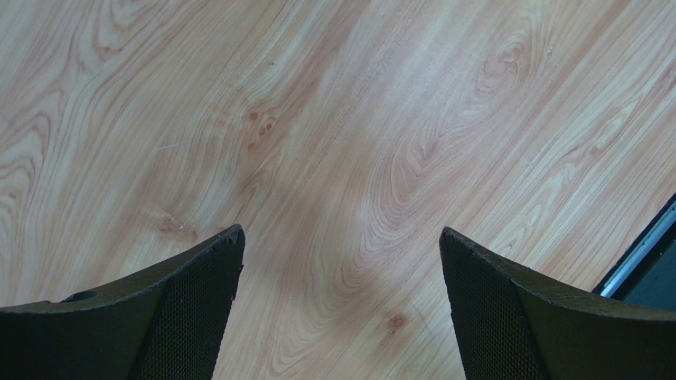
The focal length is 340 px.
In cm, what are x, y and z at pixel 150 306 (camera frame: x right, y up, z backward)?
(-4.3, -2.6, -7.7)

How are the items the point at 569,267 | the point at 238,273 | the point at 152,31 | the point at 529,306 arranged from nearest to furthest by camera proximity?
the point at 529,306
the point at 238,273
the point at 152,31
the point at 569,267

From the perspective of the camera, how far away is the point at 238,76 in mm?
211

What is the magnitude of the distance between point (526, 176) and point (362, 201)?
0.12 m

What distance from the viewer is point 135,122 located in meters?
0.21

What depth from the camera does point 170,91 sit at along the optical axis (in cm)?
20.9

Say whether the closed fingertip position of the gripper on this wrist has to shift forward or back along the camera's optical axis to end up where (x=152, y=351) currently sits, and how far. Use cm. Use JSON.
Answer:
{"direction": "back", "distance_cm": 7.1}

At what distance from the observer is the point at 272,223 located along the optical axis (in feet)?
0.76

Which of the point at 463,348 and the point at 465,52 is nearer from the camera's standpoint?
the point at 463,348

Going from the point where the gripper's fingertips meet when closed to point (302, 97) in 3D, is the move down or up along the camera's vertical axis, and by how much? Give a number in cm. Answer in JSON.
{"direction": "up", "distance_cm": 7.9}

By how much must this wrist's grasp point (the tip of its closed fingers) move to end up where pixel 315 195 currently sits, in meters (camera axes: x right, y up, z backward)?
(-0.017, 0.017, -0.081)

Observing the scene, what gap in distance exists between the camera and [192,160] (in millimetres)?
219

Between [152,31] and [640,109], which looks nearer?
[152,31]

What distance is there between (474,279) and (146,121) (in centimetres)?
20.7

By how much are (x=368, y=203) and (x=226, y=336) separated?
0.14m

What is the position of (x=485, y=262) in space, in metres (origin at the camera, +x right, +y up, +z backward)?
(0.044, -0.021, -0.104)

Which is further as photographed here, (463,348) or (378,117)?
(378,117)

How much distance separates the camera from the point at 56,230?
8.70 inches

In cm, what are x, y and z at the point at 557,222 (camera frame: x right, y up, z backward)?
(15.6, -2.1, -24.8)

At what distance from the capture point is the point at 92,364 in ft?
0.20

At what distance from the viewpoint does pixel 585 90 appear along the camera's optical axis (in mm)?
230

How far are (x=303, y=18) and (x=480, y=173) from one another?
0.15 m

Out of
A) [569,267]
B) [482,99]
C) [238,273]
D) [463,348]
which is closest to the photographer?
[463,348]

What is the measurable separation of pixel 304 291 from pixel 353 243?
4.9 centimetres

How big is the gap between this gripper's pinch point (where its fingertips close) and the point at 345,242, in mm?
90

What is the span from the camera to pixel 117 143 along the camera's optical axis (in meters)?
0.21

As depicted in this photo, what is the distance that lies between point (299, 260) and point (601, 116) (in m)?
0.23
